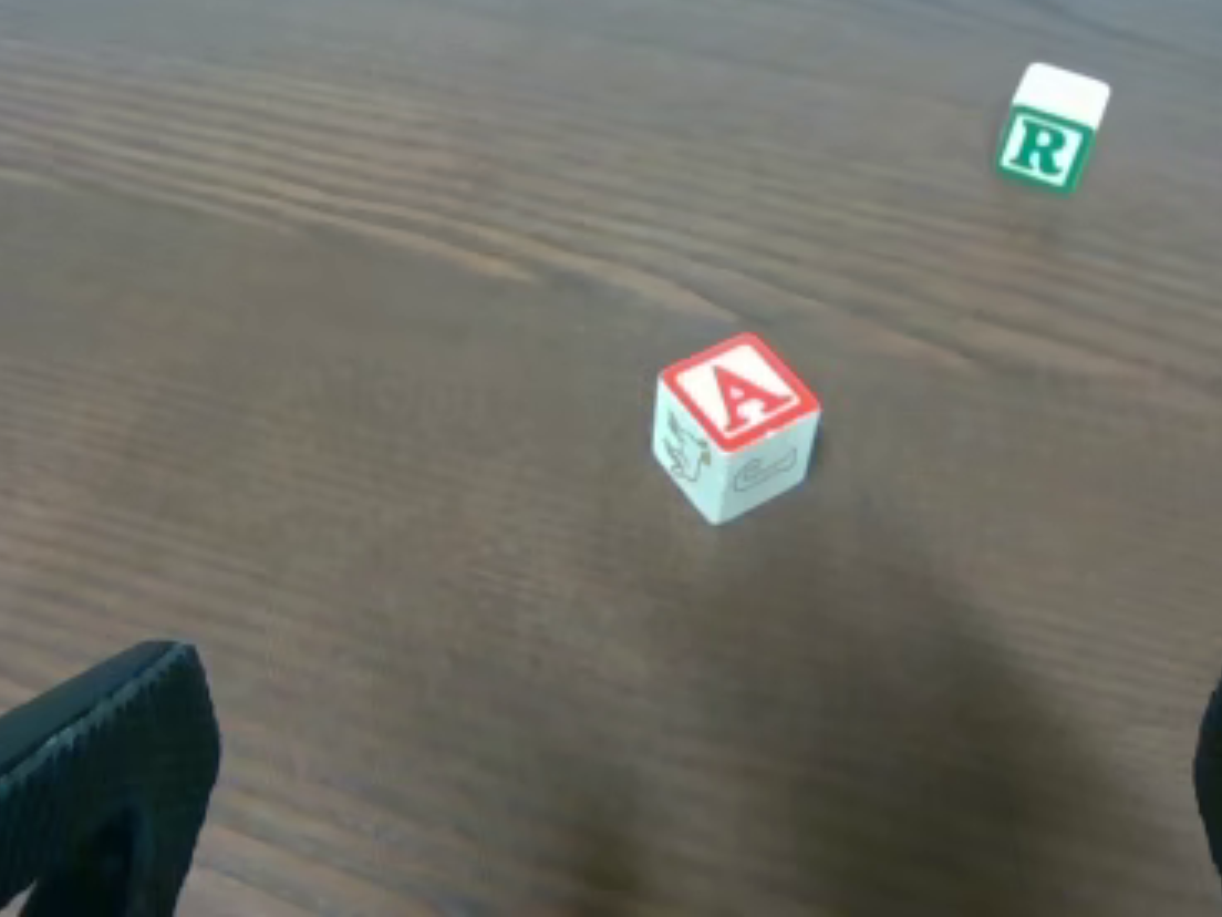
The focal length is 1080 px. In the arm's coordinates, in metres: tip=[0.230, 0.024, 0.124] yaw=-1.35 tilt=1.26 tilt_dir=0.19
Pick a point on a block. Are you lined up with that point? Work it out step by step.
Block: at (738, 413)
Spot straight below the gripper: below the image
Offset right in the image: about 0.019 m
Offset up in the image: about 0.127 m
Image right, in the arm's axes = (cos(yaw), sin(yaw)) = (cos(-1.35), sin(-1.35)) = (0.219, -0.976)
Image up, in the arm's axes = (-sin(yaw), cos(yaw)) = (0.976, 0.219)
Move = offset right * image right + offset up * image up = 0.019 * (0.219, -0.976) + 0.127 * (0.976, 0.219) = (0.128, 0.009) m
New position = tip + move = (0.230, 0.024) + (0.128, 0.009) = (0.358, 0.033) m
Distance to move = sqrt(0.128^2 + 0.009^2) = 0.128 m
Lined up (within 0.02 m)? 0.128 >= 0.02, so no
